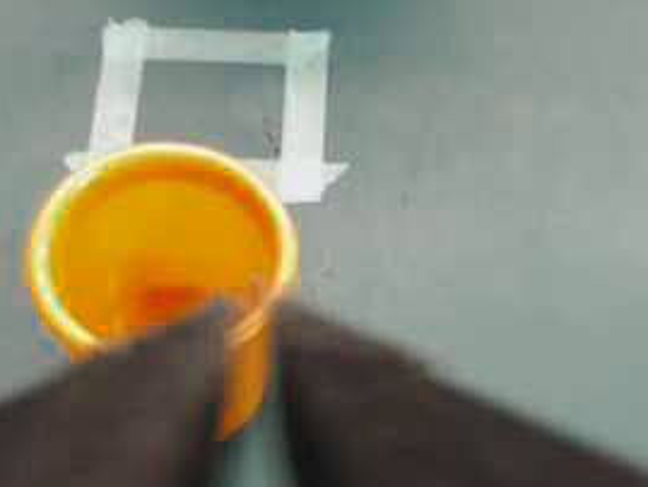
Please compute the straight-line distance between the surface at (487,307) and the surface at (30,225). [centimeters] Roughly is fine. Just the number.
12
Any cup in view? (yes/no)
Yes.
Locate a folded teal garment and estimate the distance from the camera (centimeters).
Not visible.
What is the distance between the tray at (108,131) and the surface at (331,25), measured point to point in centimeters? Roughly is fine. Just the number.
Can't see any tray.
